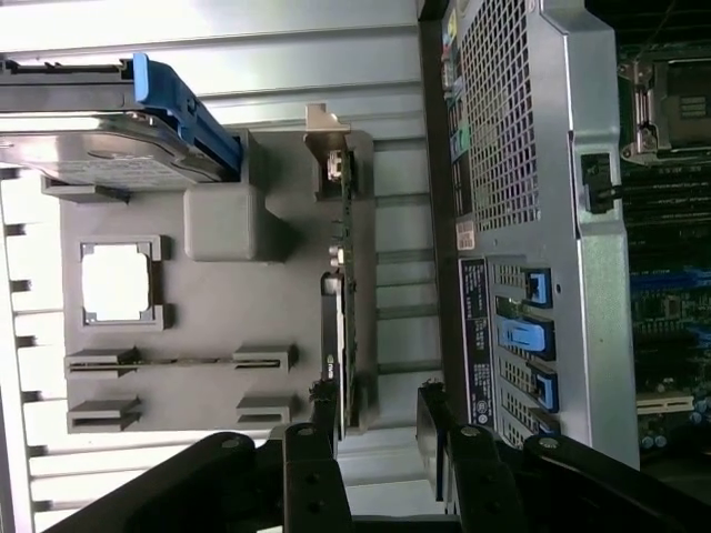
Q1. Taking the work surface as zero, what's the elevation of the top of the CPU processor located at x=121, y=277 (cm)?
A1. 2.1

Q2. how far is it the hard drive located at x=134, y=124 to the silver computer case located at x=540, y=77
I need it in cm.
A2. 15.1

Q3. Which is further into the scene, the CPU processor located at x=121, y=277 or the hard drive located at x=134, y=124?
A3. CPU processor

